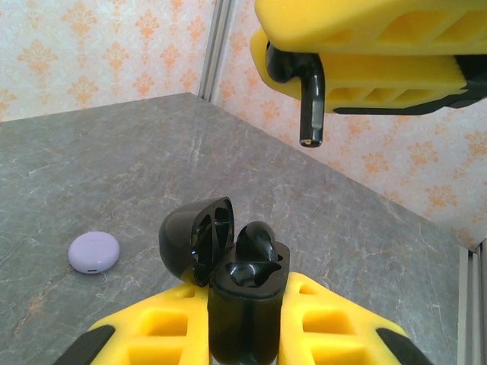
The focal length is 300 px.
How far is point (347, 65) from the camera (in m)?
0.082
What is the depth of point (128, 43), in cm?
60.0
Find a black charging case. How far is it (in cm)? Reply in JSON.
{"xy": [246, 303], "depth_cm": 7.0}
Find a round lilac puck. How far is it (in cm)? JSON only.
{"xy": [93, 251], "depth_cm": 30.7}
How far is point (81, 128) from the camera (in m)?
0.530
